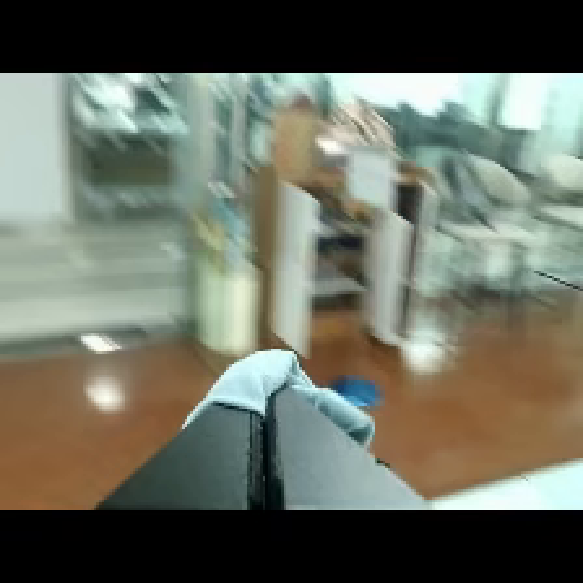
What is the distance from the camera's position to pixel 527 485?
116.3 cm
